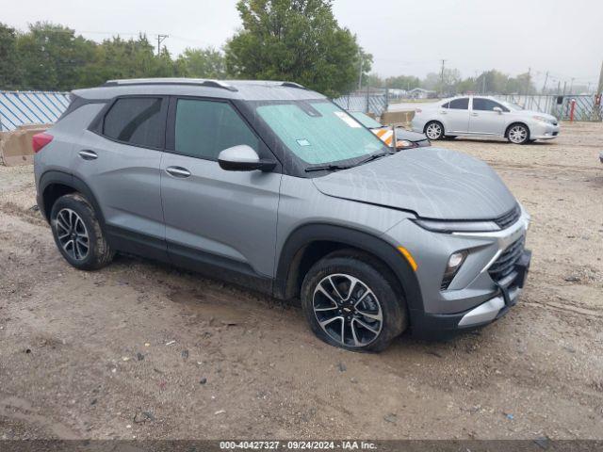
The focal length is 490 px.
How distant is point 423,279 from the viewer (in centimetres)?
294

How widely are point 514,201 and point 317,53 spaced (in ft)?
54.4

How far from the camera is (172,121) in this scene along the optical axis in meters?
3.97

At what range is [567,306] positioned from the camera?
4.11 meters

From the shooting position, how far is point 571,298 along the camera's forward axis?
14.0 ft

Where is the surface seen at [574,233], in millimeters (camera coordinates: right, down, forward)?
(3325, 86, 6000)

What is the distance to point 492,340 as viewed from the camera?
361 cm

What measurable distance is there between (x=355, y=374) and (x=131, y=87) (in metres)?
3.10

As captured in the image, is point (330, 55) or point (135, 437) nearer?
point (135, 437)

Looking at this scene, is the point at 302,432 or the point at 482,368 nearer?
the point at 302,432

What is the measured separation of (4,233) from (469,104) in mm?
14019

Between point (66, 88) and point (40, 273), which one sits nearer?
point (40, 273)

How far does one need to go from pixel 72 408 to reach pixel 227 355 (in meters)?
1.00

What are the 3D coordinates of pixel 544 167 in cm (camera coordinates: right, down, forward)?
(539, -131, 1094)

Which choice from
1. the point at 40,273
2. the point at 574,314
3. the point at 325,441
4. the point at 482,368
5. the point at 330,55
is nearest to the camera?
the point at 325,441

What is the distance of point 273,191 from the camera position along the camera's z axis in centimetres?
339

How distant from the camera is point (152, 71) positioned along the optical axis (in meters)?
45.6

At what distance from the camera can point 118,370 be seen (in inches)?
128

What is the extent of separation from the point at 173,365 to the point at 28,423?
2.90 feet

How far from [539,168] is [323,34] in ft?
35.0

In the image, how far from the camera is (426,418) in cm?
280

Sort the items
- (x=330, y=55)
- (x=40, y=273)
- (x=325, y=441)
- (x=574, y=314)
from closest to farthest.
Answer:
(x=325, y=441) → (x=574, y=314) → (x=40, y=273) → (x=330, y=55)

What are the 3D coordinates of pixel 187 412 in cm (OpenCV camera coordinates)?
(-67, 109, 286)
